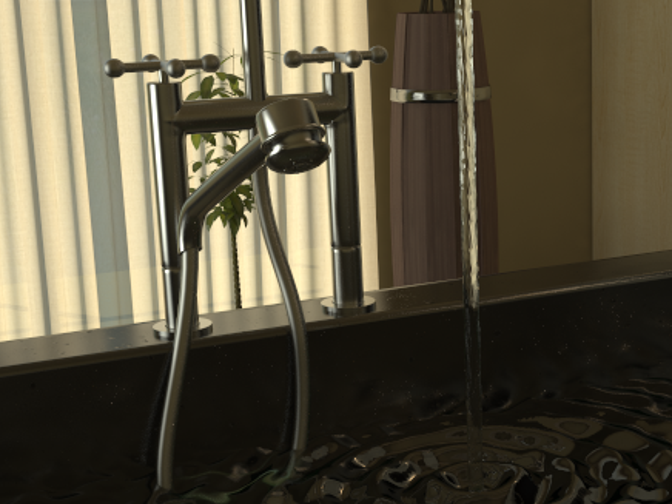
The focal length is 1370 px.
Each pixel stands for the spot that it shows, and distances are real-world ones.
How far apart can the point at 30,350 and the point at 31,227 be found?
2187 mm

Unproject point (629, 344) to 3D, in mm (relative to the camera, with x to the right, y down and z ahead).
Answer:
(309, 97, 1415)

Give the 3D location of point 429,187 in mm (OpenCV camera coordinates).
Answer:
(198, -137, 2902)

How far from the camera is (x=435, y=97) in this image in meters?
2.87

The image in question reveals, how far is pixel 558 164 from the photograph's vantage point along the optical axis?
391cm

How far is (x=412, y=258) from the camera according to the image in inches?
116

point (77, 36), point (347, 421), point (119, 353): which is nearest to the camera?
point (119, 353)

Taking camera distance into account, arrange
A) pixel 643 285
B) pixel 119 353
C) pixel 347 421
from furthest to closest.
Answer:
1. pixel 643 285
2. pixel 347 421
3. pixel 119 353

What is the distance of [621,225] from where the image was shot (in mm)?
3830

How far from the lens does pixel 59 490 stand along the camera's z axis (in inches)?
47.9

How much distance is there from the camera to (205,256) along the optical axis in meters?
3.54

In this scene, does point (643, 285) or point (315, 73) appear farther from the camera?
point (315, 73)

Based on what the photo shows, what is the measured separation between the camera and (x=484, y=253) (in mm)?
2951

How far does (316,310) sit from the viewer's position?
133 centimetres

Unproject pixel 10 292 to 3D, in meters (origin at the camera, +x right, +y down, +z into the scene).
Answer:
(-0.77, 0.10, 3.37)

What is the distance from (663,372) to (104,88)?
2.18 m

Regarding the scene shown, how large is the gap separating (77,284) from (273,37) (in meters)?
0.78

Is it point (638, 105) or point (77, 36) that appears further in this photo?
point (638, 105)

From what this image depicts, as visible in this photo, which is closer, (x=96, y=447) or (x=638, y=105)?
(x=96, y=447)

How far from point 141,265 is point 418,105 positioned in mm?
948

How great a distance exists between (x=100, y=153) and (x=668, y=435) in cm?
235

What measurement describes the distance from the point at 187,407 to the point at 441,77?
5.68 feet

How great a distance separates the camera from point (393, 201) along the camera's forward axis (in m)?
2.99
